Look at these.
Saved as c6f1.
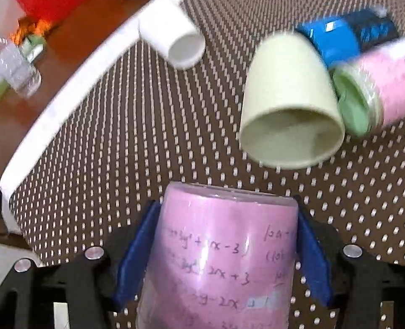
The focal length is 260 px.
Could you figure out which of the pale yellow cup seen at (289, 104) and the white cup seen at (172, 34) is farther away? the white cup
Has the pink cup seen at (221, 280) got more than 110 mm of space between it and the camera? no
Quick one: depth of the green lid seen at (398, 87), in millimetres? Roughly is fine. 145 mm
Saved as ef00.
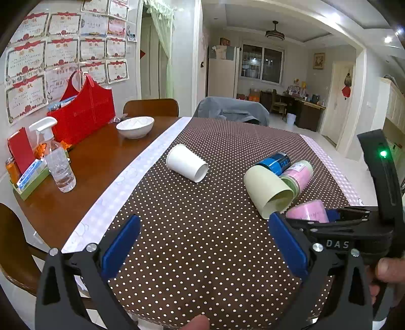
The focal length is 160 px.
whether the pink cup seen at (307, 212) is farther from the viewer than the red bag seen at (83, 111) no
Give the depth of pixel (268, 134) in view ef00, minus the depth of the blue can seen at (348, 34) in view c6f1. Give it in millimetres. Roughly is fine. 501 mm
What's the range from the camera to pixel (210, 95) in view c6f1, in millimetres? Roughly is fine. 274 mm
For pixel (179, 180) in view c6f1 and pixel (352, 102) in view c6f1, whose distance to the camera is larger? pixel (179, 180) in view c6f1
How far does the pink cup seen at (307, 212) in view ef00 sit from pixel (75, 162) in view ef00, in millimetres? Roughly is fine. 664 mm
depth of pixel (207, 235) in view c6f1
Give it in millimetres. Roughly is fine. 83 mm
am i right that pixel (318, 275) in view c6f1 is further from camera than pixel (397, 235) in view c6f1 no
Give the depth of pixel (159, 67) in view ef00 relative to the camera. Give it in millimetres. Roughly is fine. 1928 mm
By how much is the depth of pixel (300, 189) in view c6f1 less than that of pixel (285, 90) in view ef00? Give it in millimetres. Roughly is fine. 3859 mm
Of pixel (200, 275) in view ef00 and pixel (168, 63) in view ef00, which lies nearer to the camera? pixel (200, 275) in view ef00
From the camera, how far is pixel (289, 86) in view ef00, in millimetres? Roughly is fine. 3923 mm
